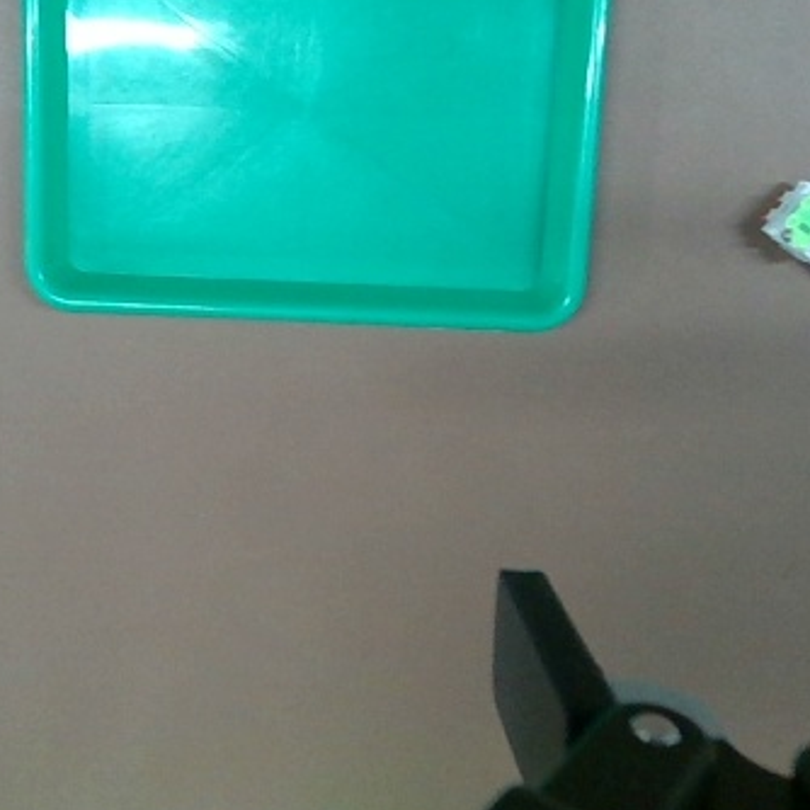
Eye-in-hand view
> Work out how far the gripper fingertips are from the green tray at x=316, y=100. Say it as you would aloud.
Four hundred forty-two millimetres
